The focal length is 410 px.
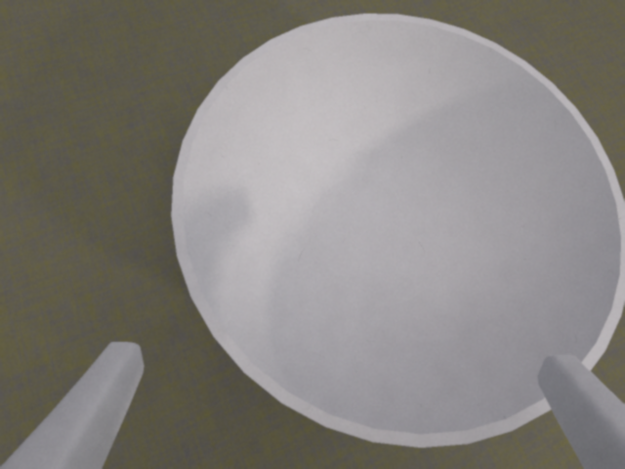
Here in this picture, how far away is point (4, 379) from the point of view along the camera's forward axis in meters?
0.143

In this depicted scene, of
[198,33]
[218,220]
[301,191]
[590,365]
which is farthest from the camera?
[198,33]

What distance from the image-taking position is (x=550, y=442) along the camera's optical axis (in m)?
0.150

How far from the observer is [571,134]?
5.53 inches

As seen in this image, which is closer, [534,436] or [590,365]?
[590,365]

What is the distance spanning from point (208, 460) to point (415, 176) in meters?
0.136

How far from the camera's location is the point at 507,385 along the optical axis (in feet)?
0.393

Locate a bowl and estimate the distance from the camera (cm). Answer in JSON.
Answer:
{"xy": [398, 228], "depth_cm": 16.9}

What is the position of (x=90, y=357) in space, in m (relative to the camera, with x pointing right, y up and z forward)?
(-0.080, -0.044, 0.147)

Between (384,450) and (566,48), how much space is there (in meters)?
0.217

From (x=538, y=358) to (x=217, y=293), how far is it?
0.099 m

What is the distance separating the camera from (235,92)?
136 mm

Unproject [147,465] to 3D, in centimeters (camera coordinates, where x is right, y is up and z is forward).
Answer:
(-5.6, -7.8, 13.8)

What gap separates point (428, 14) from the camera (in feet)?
0.702

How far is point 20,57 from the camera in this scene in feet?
0.610

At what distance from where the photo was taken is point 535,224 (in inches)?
5.97

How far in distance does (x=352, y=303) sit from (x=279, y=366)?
0.049 metres
